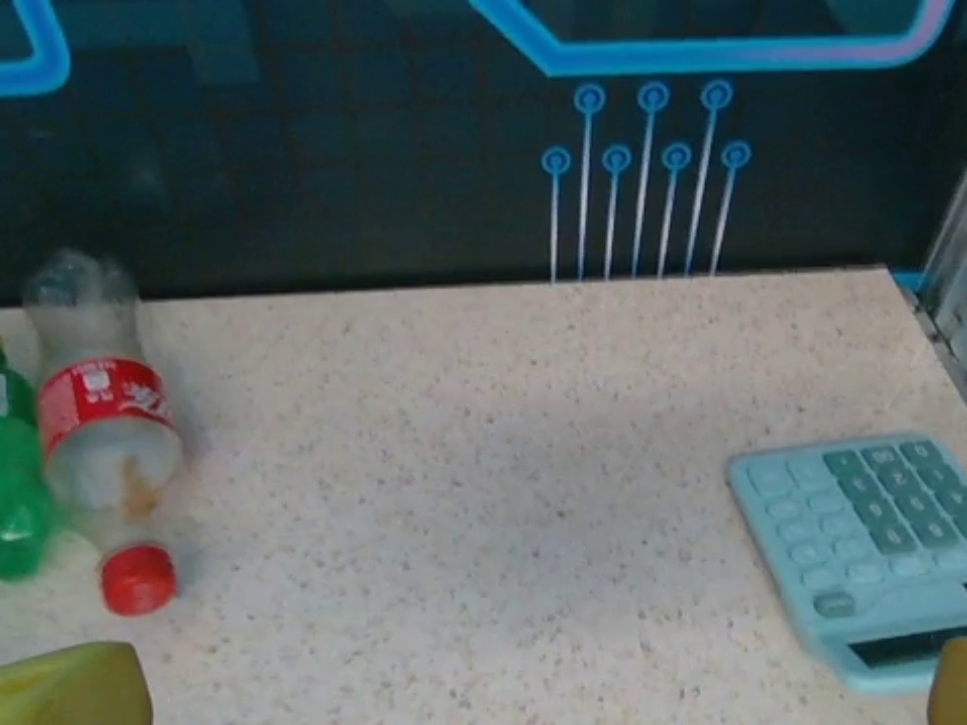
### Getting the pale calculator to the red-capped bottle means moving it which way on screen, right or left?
left

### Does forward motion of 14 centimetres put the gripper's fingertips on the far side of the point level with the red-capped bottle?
no

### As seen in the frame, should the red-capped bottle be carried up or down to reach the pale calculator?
down

